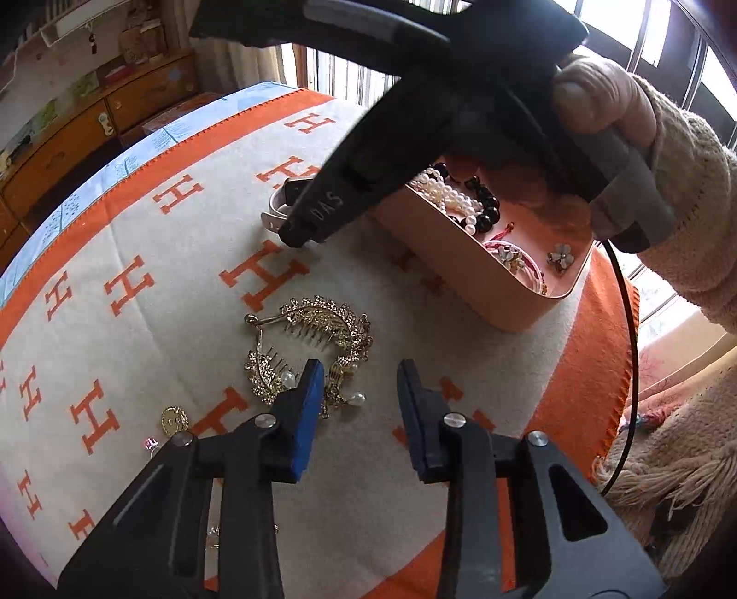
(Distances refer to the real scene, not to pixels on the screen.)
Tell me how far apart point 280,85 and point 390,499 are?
1.864ft

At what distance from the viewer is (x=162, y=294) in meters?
0.169

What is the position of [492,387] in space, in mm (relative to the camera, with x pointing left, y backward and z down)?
(-79, -150, 59)

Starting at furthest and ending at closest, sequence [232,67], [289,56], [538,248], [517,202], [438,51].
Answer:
[232,67] > [289,56] > [538,248] > [517,202] > [438,51]

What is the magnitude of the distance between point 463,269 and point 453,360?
0.181 feet

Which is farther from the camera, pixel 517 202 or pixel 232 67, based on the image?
pixel 232 67

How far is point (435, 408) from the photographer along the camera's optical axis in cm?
8.6

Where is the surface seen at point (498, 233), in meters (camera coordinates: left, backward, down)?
(-0.113, -0.211, -0.045)

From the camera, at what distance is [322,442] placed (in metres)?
0.131

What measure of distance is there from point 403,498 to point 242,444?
3.93 inches

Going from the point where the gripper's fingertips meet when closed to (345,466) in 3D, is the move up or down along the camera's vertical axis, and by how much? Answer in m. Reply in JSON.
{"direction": "down", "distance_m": 0.057}

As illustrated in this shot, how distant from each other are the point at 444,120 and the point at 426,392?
0.086 m

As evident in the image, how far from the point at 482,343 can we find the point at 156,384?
21.0 cm

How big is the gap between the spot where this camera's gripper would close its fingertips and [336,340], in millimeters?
34

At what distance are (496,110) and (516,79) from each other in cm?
1.1

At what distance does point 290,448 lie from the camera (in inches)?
2.74

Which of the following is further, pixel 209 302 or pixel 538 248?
pixel 538 248

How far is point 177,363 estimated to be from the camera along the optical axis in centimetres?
14.5

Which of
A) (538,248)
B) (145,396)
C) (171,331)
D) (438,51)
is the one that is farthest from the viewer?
(538,248)

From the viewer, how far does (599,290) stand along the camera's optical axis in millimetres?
191

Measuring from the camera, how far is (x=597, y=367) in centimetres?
15.4

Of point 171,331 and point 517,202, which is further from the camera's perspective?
point 171,331

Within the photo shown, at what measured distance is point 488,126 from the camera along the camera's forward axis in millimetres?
61

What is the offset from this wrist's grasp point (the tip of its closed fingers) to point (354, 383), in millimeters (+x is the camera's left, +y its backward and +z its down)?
(3, -19, 17)

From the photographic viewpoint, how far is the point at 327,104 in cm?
33.1

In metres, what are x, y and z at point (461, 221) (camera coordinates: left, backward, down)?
(-0.075, -0.198, -0.050)

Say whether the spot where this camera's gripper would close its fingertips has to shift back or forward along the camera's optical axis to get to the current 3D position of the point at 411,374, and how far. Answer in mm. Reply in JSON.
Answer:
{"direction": "back", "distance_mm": 27}
